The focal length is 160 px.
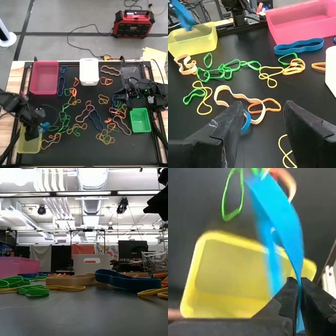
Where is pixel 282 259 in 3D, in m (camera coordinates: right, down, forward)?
(0.057, 0.015, 0.303)

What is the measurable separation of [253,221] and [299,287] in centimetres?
20.8

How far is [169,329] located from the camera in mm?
39

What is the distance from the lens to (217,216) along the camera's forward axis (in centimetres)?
26.9

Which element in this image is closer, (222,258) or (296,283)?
(296,283)

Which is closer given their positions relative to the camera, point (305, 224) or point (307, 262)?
point (307, 262)

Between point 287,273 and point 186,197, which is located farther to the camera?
point 287,273

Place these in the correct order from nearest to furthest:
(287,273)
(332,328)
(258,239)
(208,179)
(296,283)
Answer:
(332,328) < (296,283) < (208,179) < (258,239) < (287,273)

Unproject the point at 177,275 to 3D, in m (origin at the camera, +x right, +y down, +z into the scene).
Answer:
(-0.119, 0.039, 0.293)

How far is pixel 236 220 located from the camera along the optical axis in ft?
0.904

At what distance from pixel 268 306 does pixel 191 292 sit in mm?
220

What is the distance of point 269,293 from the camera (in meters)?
0.333

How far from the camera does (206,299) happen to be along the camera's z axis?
29.7 cm

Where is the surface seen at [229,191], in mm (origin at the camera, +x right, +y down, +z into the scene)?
(-33, -91, 259)

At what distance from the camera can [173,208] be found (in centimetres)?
25.7

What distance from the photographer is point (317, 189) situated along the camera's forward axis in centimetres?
27.7

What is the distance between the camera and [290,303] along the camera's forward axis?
0.067m

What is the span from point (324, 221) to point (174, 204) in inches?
9.95

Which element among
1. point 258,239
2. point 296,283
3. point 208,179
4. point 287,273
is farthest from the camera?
point 287,273

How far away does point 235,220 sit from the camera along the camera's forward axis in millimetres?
276

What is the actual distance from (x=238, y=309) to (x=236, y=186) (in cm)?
20.4

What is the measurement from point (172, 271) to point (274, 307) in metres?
0.261

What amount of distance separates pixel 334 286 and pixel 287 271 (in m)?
0.119
